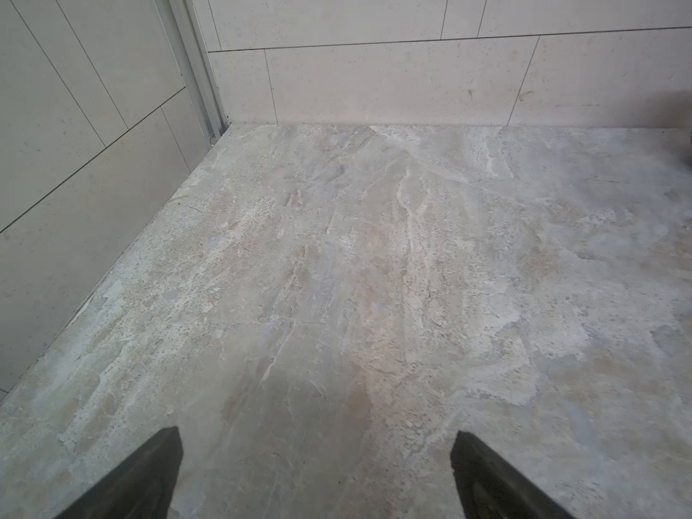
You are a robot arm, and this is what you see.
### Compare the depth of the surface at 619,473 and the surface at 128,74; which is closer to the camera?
The surface at 619,473, by the look of it.

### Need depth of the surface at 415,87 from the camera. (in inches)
I'd estimate 13.6 inches.

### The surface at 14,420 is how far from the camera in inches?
Looks like 6.1 inches.

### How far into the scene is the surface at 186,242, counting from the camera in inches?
Roughly 9.6 inches.

